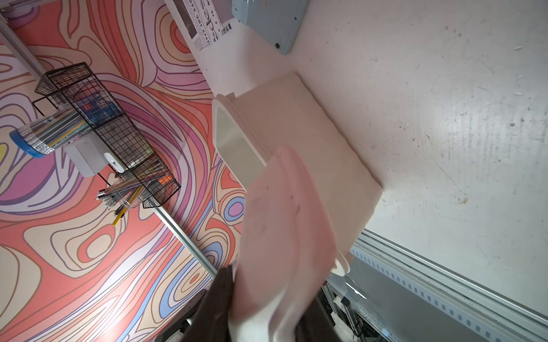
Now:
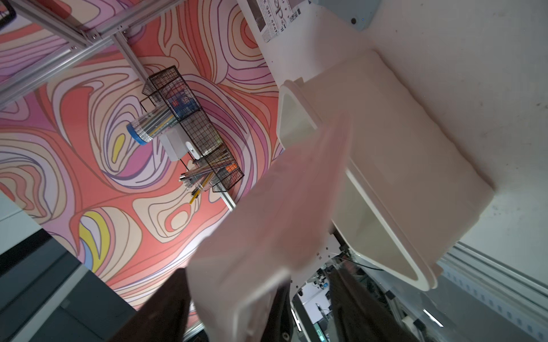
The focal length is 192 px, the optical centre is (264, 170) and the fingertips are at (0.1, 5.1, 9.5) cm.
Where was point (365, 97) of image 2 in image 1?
[290, 114]
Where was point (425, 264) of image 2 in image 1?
[341, 255]
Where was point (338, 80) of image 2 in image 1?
[267, 98]
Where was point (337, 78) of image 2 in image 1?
[266, 96]
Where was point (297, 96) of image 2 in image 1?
[229, 110]
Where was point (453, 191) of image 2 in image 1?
[357, 191]
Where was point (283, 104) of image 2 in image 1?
[217, 116]
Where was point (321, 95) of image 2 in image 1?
[252, 111]
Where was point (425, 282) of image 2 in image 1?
[342, 269]
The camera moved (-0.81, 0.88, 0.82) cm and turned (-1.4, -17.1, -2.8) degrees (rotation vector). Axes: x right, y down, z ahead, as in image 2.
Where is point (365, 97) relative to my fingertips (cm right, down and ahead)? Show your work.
Match in image 1: (290, 114)
Lens distortion: small
Without the rotation = (290, 114) rotated by (1.4, 17.1, 2.8) degrees = (356, 106)
Parallax in x = 356 - 365 = -9 px, too small to triangulate
Estimated depth ≈ 25.4 cm
Right of the camera ≈ 13.3 cm
Down from the camera ≈ -9.1 cm
Offset = (right, down, depth) - fingertips = (13.3, -9.1, 25.4) - (0.1, 5.1, 9.5) = (13.2, -14.2, 15.9) cm
Would the fingertips close on that exact spot? no
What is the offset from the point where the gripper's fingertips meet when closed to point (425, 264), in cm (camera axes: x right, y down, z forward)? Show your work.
Match in image 1: (341, 255)
Lens distortion: small
Without the rotation = (341, 255) rotated by (1.4, 17.1, 2.8) degrees = (412, 271)
Parallax in x = 412 - 425 = -13 px
Pixels from centre = 412 - 264 = 148 px
Depth = (focal length · move right - pixels from centre · move ahead) / parallax = (192 · (-0.81) - 148 · 0.82) / (-13) = (-155.52 - 121.36) / (-13) = -276.88 / (-13) = 21.3 cm
Right of the camera ≈ 17.9 cm
Down from the camera ≈ 9.8 cm
Offset = (right, down, depth) - fingertips = (17.9, 9.8, 21.3) - (0.1, 5.1, 9.5) = (17.8, 4.7, 11.8) cm
Would the fingertips close on that exact spot? no
